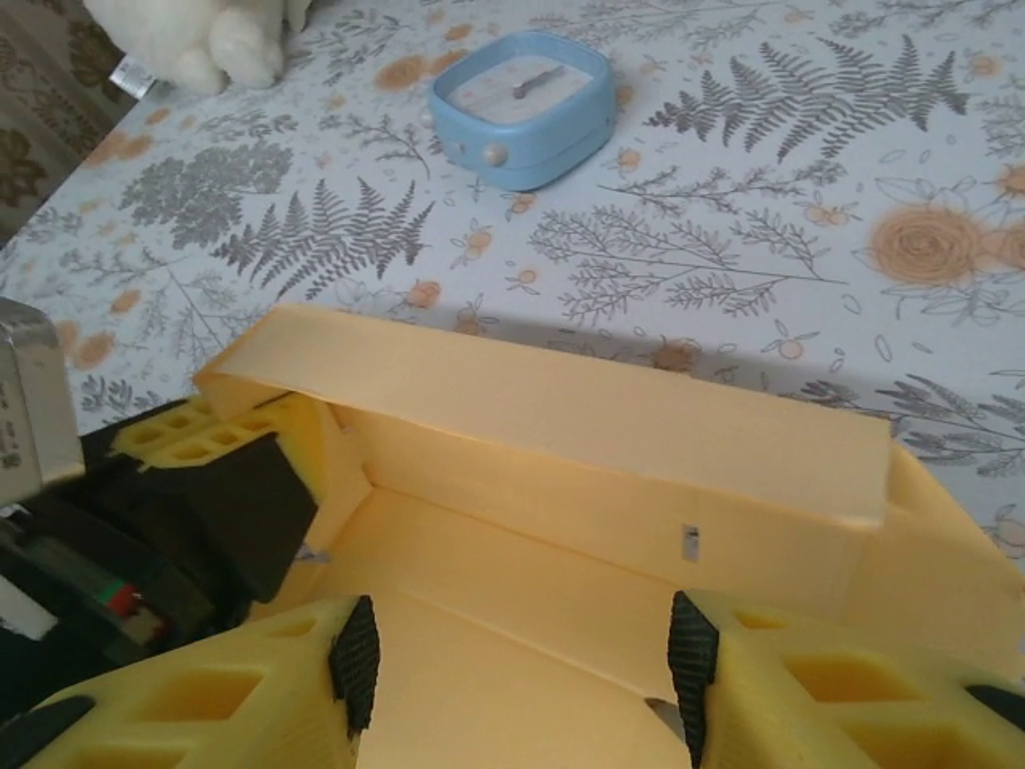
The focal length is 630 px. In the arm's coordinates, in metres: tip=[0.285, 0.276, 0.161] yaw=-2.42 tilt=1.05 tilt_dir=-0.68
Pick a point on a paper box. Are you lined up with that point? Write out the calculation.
Paper box: at (524, 497)
Where the gripper would land, going straight down: (644, 715)
Offset right in the image ≈ -0.033 m
Offset up in the image ≈ 0.073 m
Image right, in the arm's axes = (cos(yaw), sin(yaw)) = (cos(-2.42), sin(-2.42)) = (-0.751, -0.661)
Image up, in the arm's axes = (-sin(yaw), cos(yaw)) = (0.661, -0.751)
Move = offset right × image right + offset up × image up = -0.033 × (-0.751, -0.661) + 0.073 × (0.661, -0.751) = (0.073, -0.033) m
Goal = tip + move = (0.285, 0.276) + (0.073, -0.033) = (0.358, 0.243) m
Length of the move = √(0.073² + (-0.033)²) = 0.080 m
Lined up (within 0.02 m)? 0.080 ≥ 0.02, so no
